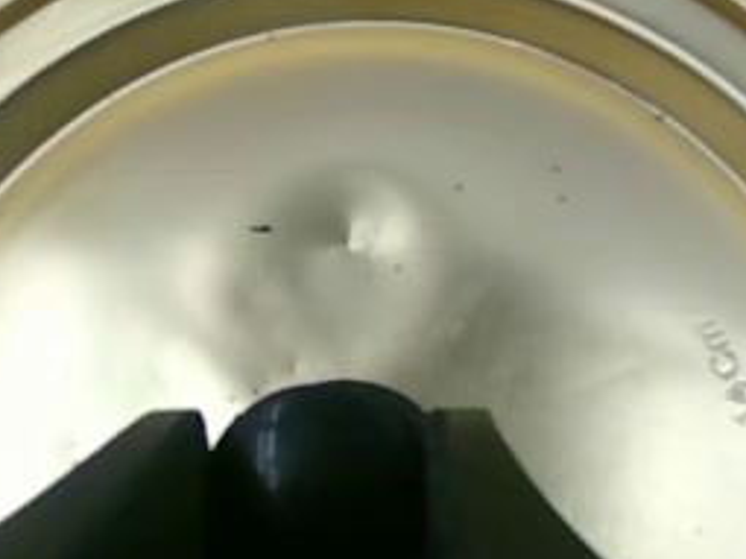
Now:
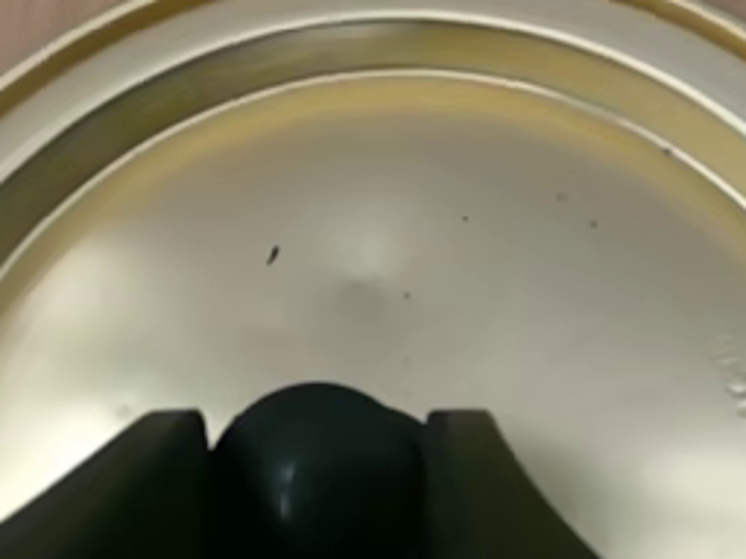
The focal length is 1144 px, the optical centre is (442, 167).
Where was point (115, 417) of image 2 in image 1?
hidden
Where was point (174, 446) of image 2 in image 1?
on the gripper
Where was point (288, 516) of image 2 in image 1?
moved
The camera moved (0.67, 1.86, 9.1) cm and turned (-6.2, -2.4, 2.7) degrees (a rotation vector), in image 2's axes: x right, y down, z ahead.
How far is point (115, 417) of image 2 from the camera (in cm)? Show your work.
Match in image 1: hidden, so can't triangulate
Depth ~ 15.0 cm
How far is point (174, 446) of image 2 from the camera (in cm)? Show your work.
Match in image 1: it moves with the camera, so can't triangulate
Depth ~ 11.1 cm
